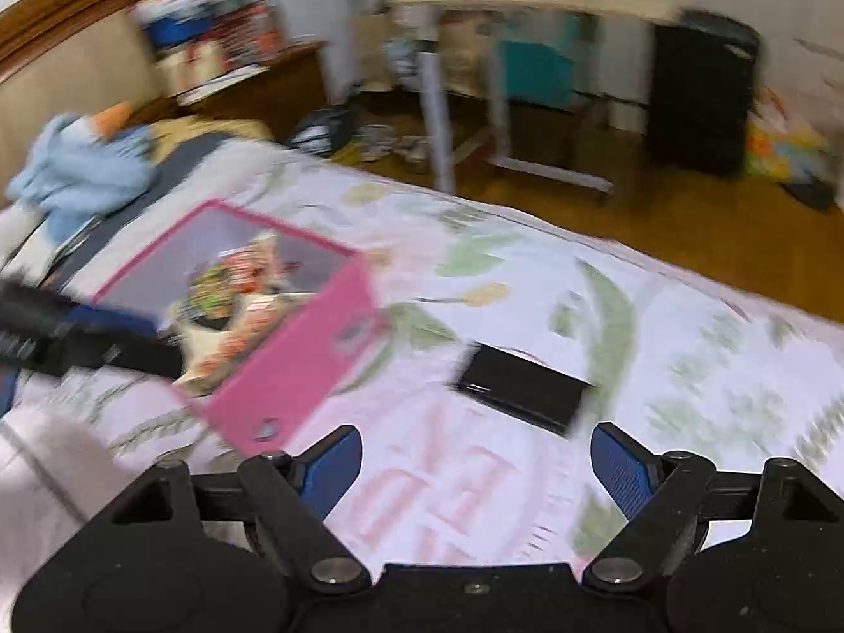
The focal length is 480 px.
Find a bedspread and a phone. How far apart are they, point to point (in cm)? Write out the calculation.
Bedspread: pixel (704, 343), depth: about 44.5 cm
Phone: pixel (519, 387), depth: about 42.7 cm
Offset across the image: about 19.6 cm
Depth offset = 44.5 - 42.7 = 1.8 cm
Straight-line distance = sqrt(offset across the image^2 + depth offset^2) = sqrt(19.6^2 + 1.8^2) = 19.7 cm
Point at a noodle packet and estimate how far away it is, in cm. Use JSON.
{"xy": [233, 292], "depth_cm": 40.4}
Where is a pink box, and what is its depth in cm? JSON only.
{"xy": [290, 356], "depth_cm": 38.4}
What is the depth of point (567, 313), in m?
0.493
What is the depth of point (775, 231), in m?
1.223
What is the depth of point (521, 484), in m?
0.374
